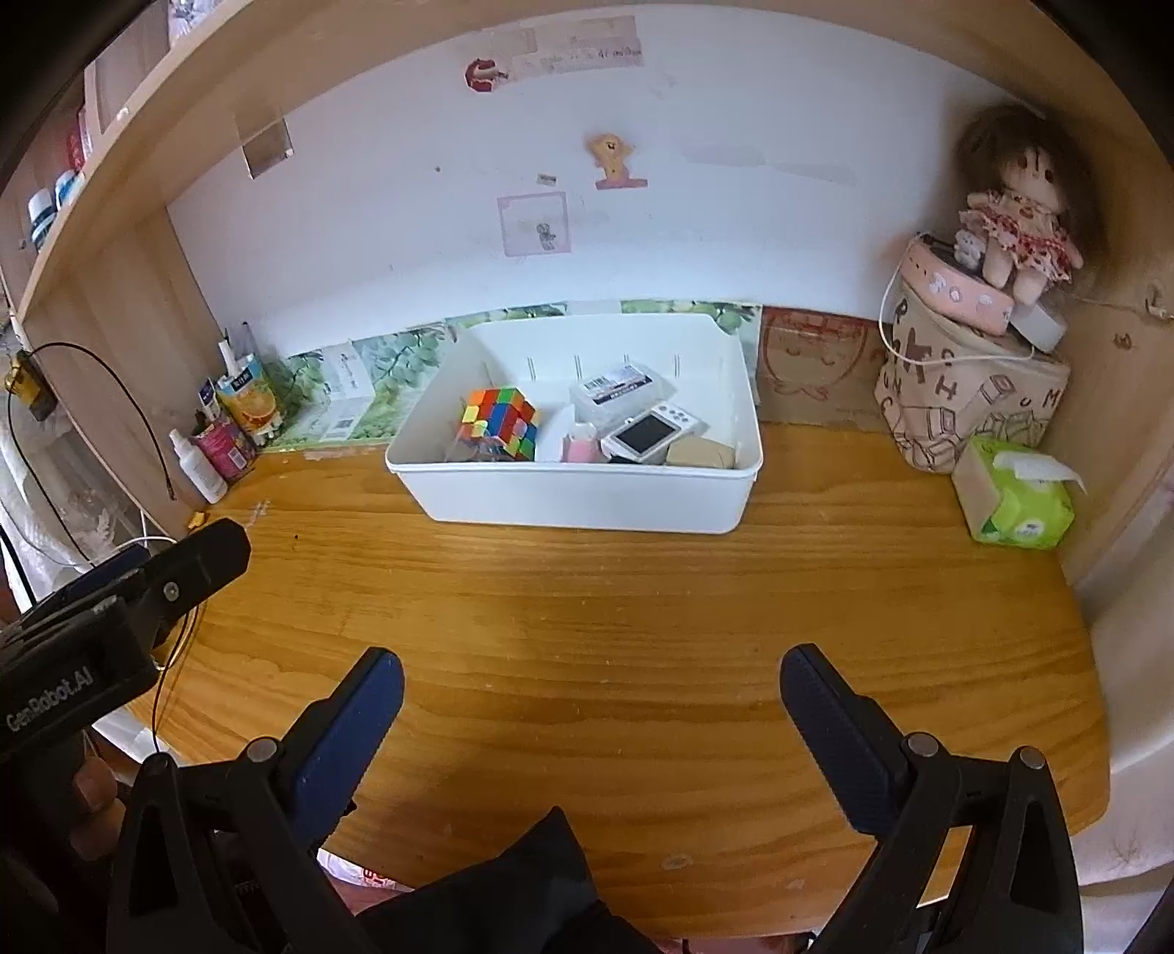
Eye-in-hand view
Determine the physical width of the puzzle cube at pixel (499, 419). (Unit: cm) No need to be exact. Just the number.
7
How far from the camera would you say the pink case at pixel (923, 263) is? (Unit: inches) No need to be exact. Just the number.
12
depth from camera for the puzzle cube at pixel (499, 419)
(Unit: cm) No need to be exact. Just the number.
40
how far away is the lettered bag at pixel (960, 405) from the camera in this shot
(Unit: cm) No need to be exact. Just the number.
32
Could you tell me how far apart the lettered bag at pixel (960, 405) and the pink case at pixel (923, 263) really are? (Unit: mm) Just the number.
142
